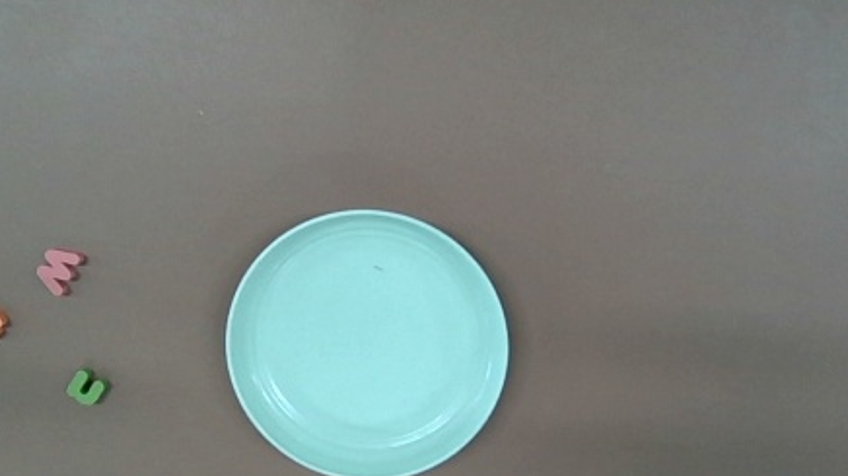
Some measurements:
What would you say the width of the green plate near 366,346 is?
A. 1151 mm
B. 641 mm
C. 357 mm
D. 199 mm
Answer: D
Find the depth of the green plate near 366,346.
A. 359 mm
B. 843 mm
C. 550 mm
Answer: C
